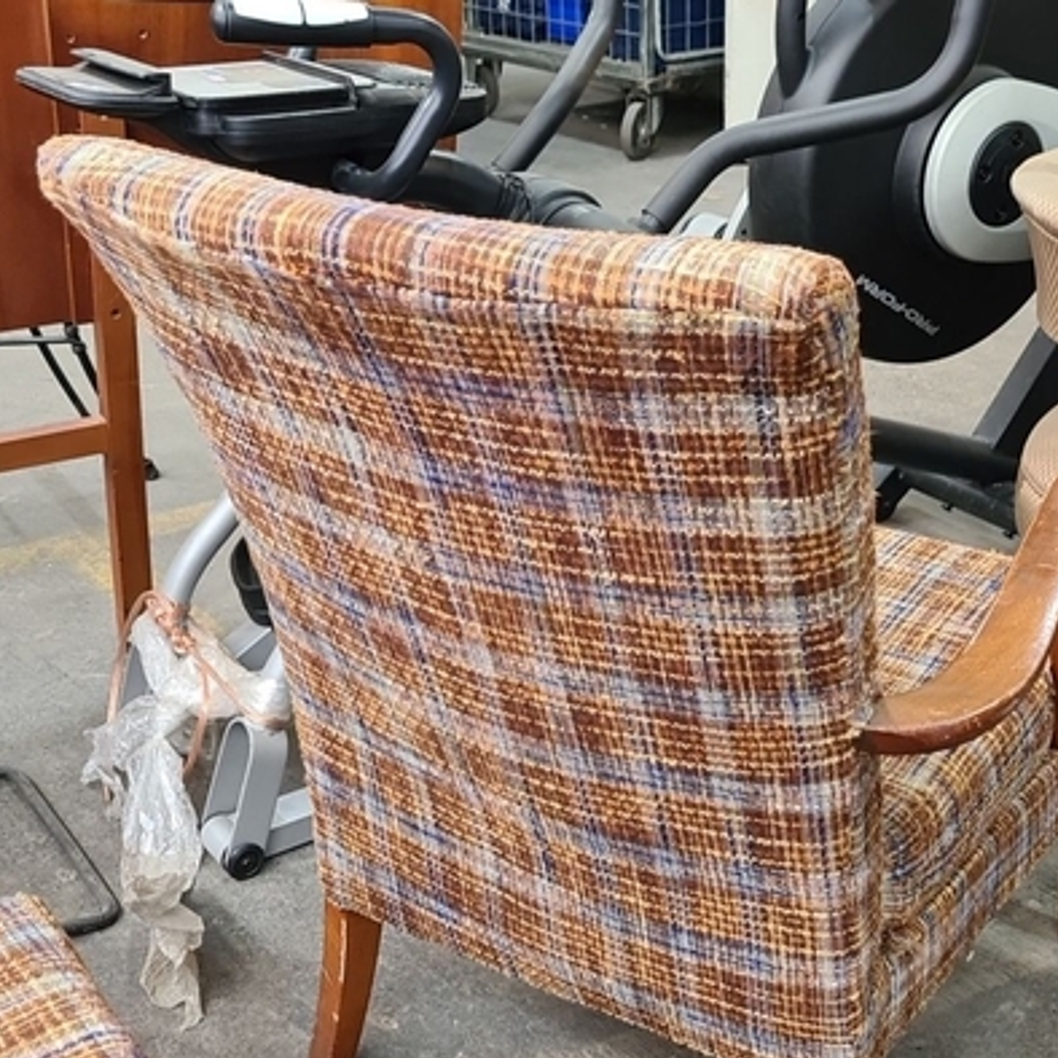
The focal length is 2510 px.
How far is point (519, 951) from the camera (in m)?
2.364
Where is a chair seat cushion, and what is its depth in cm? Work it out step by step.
Pixel: (981, 766)
Edges: (914, 917), (970, 549)
Apparent size = √((970 - 914)² + (917 - 549)²) = 372 px
Real size ≈ 36.0 cm
Distance from the camera = focal length × real size / apparent size = 2510 × 36.0 / 372 = 242.9 cm
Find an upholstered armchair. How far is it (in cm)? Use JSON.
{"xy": [629, 624], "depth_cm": 198.7}
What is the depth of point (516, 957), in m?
2.372
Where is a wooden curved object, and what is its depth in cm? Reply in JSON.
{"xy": [1024, 610], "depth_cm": 219.6}
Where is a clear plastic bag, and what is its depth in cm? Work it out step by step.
Pixel: (159, 785)
Edges: (154, 1000), (181, 613)
Apparent size = √((181 - 154)² + (1000 - 613)²) = 388 px
Real size ≈ 44.8 cm
Distance from the camera = focal length × real size / apparent size = 2510 × 44.8 / 388 = 289.8 cm
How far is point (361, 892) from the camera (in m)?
2.482
